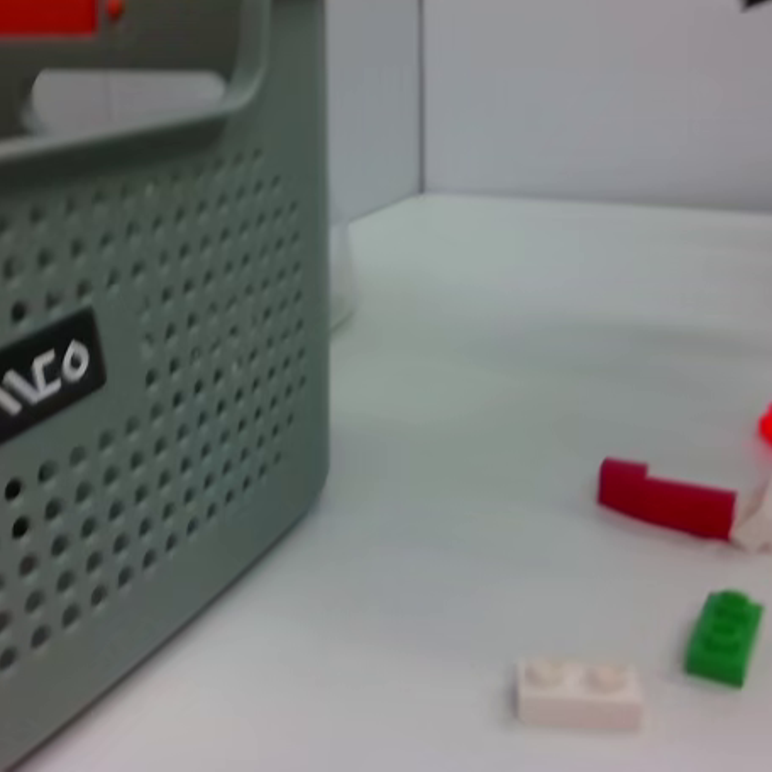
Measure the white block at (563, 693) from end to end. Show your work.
Physical size ≈ 3.2 cm
Opposite edges: (518, 690), (643, 699)
Size in the image = √((643 - 518)² + (699 - 690)²) = 125 px
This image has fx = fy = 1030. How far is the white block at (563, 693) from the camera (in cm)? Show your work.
Distance = focal length · physical size / size in the image = 1030 · 3.2 / 125 = 26.4 cm
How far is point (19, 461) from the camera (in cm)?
24.2
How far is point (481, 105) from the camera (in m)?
0.902
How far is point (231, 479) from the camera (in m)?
0.322
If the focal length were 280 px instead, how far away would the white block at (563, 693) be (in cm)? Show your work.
Distance = focal length · physical size / size in the image = 280 · 3.2 / 125 = 7.2 cm
